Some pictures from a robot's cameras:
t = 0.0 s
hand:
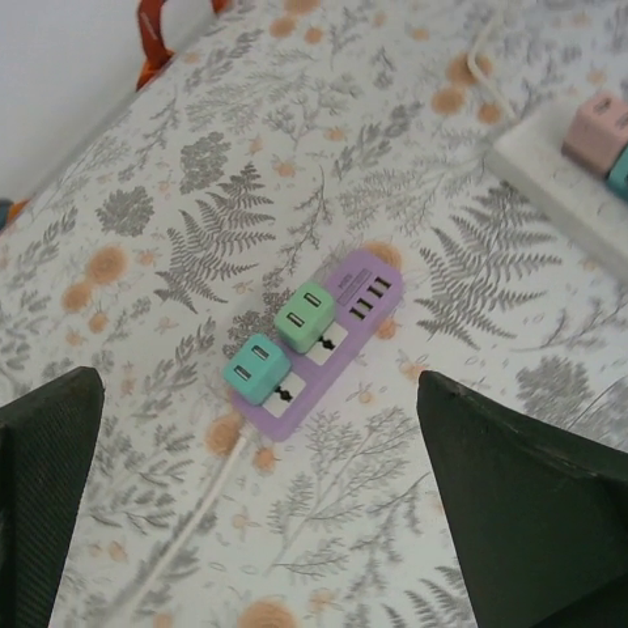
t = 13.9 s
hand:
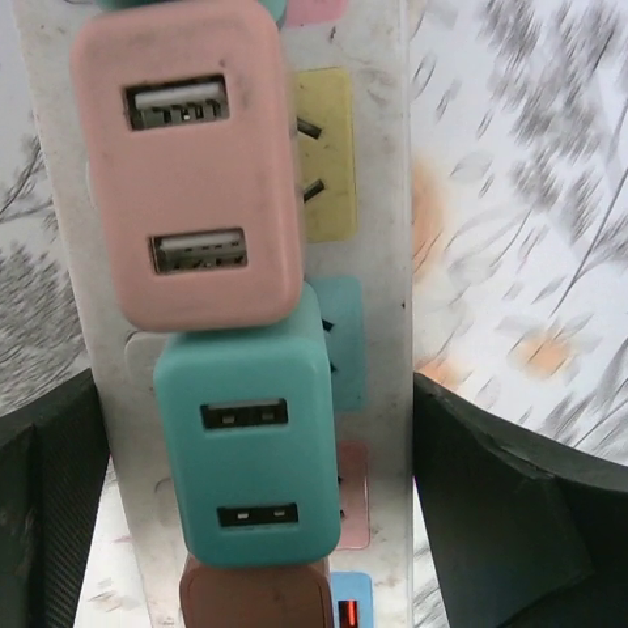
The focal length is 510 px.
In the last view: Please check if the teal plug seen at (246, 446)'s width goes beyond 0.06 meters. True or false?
False
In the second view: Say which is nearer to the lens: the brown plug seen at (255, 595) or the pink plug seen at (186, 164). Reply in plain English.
Should be the pink plug.
